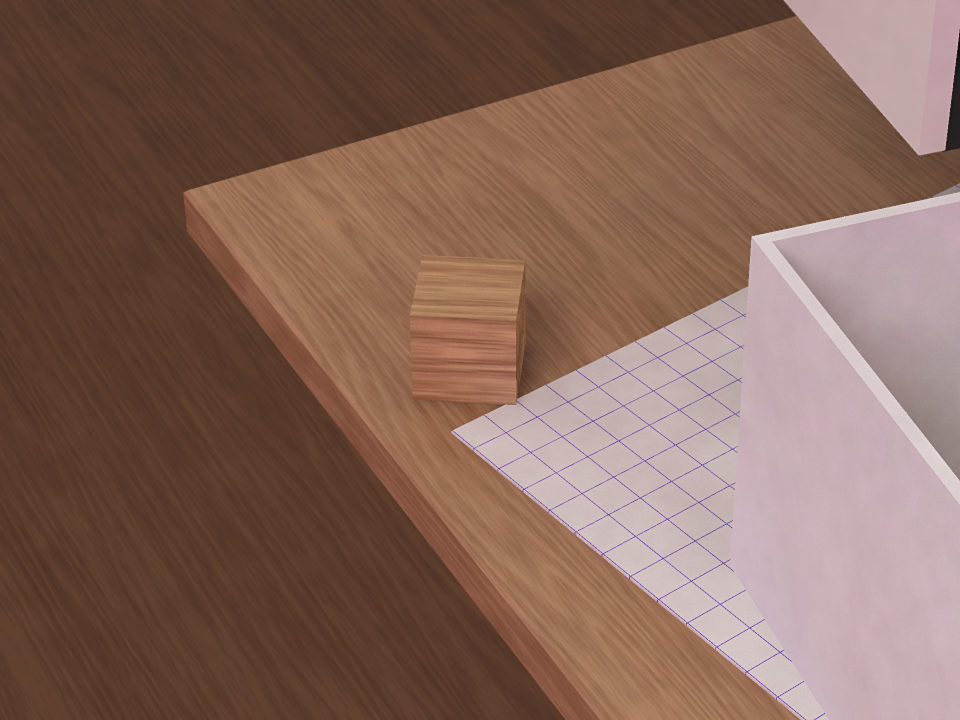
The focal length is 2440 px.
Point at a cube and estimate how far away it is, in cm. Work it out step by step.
Position in the image: (468, 330)
Edges: (464, 401), (470, 257)
Apparent size = √((470 - 464)² + (401 - 257)²) = 144 px
Actual size ≈ 6.8 cm
Distance from the camera = focal length · actual size / apparent size = 2440 · 6.8 / 144 = 115.2 cm
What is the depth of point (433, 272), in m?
1.137
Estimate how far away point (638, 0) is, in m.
2.812
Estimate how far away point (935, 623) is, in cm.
85.4
